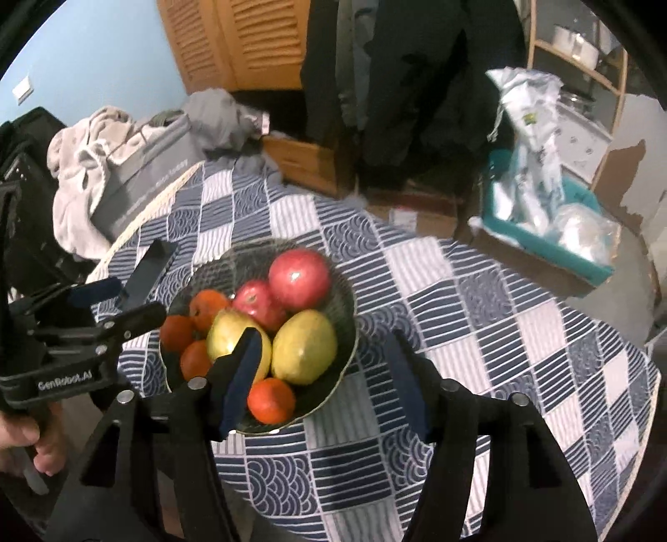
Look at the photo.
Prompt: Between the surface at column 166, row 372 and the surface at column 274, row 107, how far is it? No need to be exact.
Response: 39 in

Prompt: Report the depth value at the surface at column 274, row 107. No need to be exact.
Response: 34 in

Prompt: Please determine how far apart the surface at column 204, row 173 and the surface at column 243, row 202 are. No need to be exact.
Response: 6 in

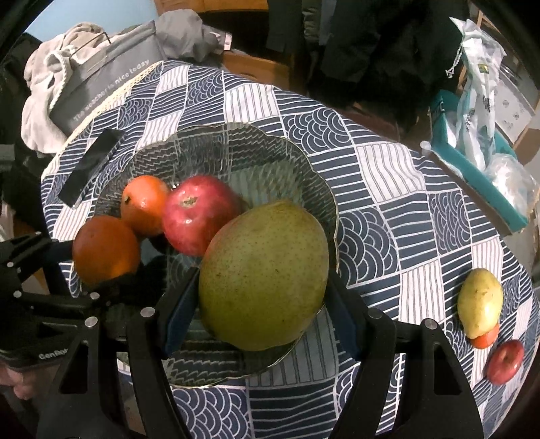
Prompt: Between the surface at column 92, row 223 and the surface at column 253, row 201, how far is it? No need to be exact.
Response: 6 in

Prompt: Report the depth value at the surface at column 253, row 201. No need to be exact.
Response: 8 in

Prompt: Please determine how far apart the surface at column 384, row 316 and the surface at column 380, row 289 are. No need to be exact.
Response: 4 in

